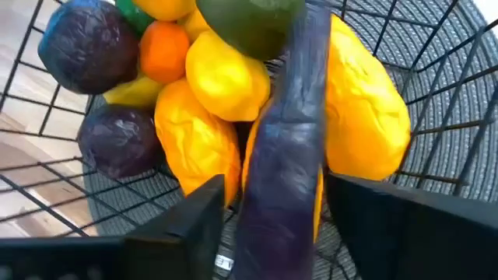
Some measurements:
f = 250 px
> Does nudging the produce at (89,43) on its right side, as the camera sees it, move it closer or farther, relative to the long purple aubergine at (274,248)?
Farther.
> Which image half, left or right, should the arm drop a lid in so it is on the other side from the produce at (89,43)?
Right.
> If they were matching objects, which would take up more pixels in this wrist-camera shot, the long purple aubergine at (274,248) or the produce at (89,43)?
The long purple aubergine.
> Which direction should the long purple aubergine at (274,248) be pushed, toward the camera or away from the camera, so it ends up the same distance from the lens as the produce at (89,43)?
Away from the camera.
